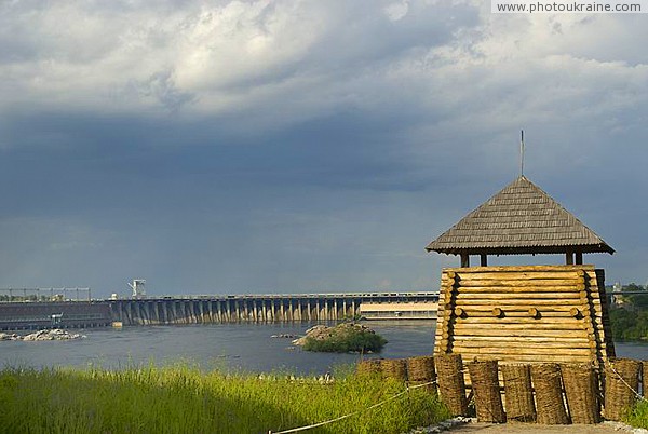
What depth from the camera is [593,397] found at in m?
16.8

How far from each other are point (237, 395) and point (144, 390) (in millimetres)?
1651

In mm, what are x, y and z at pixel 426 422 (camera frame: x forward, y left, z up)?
(16109, -1977, -3985)

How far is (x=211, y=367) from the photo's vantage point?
17.8m

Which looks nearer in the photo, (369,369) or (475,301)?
(369,369)

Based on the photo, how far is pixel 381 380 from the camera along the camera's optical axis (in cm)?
1733

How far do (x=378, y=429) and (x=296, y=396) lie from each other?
159 centimetres

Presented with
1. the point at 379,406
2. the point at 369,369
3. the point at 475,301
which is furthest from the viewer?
the point at 475,301

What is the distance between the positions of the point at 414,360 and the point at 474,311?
3640mm

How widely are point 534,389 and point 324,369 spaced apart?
143 ft

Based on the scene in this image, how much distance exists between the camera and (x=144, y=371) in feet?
48.7

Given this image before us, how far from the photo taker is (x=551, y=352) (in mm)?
20203

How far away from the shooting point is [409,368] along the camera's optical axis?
59.3 ft

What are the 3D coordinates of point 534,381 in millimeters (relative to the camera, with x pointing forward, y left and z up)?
(16891, -4266, -3345)

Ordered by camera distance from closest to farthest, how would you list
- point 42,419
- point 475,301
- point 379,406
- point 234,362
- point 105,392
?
point 42,419
point 105,392
point 379,406
point 475,301
point 234,362

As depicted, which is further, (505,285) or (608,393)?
(505,285)

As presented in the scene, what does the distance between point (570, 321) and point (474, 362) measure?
154 inches

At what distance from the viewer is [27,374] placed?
45.4 feet

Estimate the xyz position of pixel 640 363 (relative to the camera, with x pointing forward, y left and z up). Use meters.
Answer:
(17.08, -6.51, -3.01)

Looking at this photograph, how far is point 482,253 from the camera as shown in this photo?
22219 millimetres

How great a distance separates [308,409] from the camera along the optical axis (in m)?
14.2

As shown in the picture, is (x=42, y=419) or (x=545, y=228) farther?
(x=545, y=228)

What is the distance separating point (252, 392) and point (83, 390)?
3.07 metres
